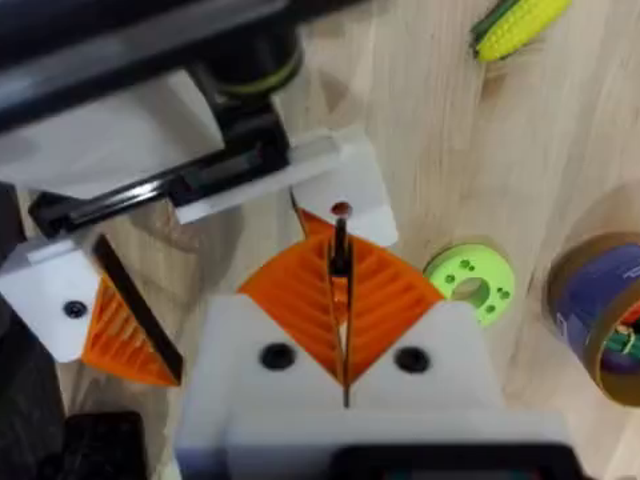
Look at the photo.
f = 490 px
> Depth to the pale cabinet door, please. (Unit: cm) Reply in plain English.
I can't answer that: there isn't a pale cabinet door in the photo.
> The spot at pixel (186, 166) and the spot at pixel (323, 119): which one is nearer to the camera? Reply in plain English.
Comparing the spot at pixel (186, 166) and the spot at pixel (323, 119), the smaller distance from the camera belongs to the spot at pixel (186, 166).
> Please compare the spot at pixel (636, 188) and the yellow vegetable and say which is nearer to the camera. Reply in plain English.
Between the spot at pixel (636, 188) and the yellow vegetable, the one closer to the camera is the yellow vegetable.
